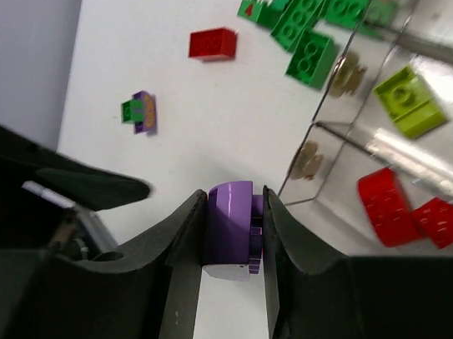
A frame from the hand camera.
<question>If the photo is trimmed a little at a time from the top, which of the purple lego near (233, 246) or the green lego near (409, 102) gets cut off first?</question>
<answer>The green lego</answer>
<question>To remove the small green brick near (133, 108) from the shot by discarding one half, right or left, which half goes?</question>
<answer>Left</answer>
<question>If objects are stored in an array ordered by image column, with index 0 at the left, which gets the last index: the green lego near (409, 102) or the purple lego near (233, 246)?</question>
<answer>The green lego</answer>
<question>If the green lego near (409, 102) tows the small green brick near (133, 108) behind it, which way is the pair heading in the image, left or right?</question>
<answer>Right</answer>
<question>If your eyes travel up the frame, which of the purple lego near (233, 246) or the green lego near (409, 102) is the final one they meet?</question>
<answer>The green lego</answer>
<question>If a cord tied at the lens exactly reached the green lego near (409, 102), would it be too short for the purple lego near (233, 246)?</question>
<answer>No</answer>
